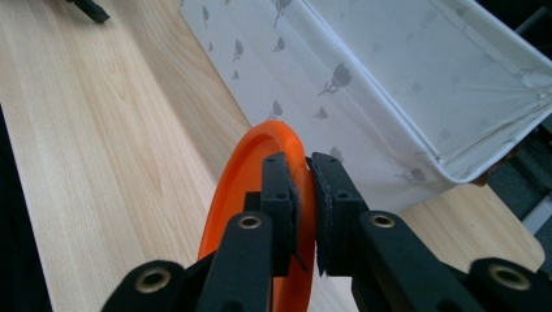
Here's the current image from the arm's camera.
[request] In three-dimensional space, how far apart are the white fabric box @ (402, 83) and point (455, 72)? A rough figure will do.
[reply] 3 inches
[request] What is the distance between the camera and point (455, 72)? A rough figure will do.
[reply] 16 inches
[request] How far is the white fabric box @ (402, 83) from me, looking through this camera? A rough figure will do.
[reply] 19 inches
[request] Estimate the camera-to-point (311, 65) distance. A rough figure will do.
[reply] 10 inches
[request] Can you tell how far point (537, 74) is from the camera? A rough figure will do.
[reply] 13 inches
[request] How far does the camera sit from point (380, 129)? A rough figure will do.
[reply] 9 inches
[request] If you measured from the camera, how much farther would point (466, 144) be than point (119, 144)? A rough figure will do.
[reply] 3 inches
